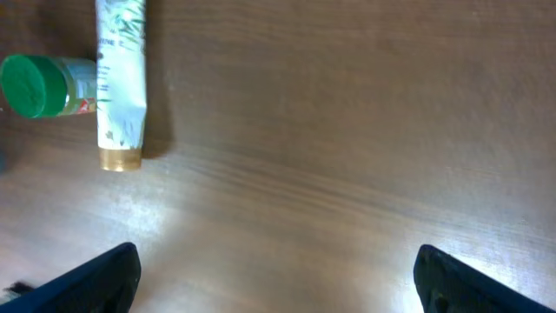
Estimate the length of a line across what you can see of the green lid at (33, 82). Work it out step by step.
True size: about 6.4 cm
Opposite edges: (33, 56), (33, 116)
Size in pixels = 116 - 56 = 60 px
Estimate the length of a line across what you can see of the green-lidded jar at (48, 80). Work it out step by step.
True size: about 6.5 cm
Opposite edges: (48, 56), (48, 116)
Size in pixels = 116 - 56 = 60 px
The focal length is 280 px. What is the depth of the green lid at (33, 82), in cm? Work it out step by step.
Distance = focal length * true size / size in pixels = 280 * 6.4 / 60 = 29.9 cm
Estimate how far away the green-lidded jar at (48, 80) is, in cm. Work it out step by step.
Distance = focal length * true size / size in pixels = 280 * 6.5 / 60 = 30.3 cm
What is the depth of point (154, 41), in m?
0.334
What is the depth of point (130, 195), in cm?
40.6
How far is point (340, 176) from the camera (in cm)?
30.4
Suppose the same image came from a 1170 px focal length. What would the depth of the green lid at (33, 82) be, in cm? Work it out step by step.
Distance = focal length * true size / size in pixels = 1170 * 6.4 / 60 = 124.8 cm
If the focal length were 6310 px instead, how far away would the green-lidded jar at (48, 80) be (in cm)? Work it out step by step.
Distance = focal length * true size / size in pixels = 6310 * 6.5 / 60 = 683.6 cm
